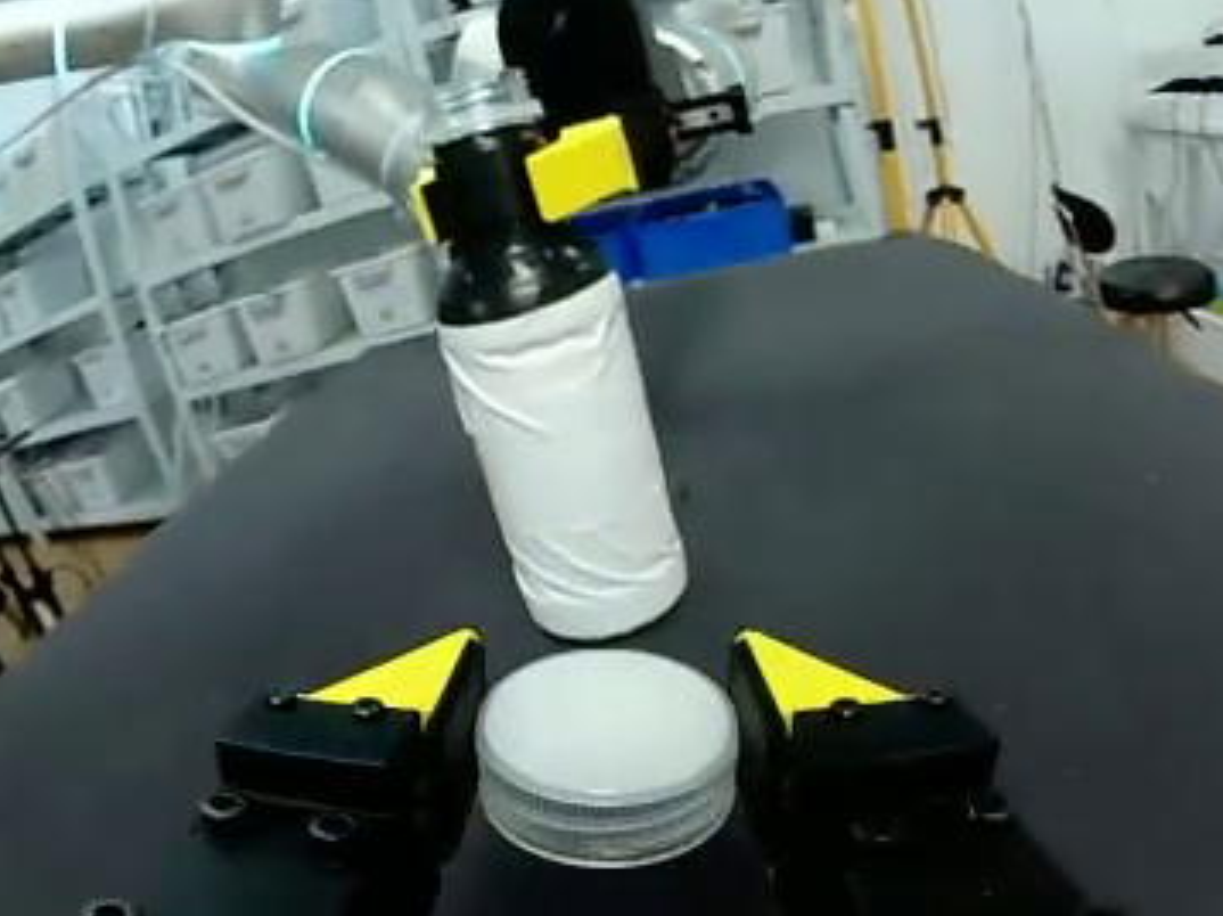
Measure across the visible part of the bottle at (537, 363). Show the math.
Real size ≈ 5.9 cm
Opposite edges: (452, 388), (629, 337)
Size in pixels = √((629 − 452)² + (388 − 337)²) = 184 px
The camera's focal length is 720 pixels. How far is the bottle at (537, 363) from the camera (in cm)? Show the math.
Distance = focal length × real size ÷ size in pixels = 720 × 5.9 ÷ 184 = 23.1 cm
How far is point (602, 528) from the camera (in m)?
0.239
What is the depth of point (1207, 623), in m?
0.159
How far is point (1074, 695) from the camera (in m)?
0.161
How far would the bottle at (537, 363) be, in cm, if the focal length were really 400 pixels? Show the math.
Distance = focal length × real size ÷ size in pixels = 400 × 5.9 ÷ 184 = 12.8 cm
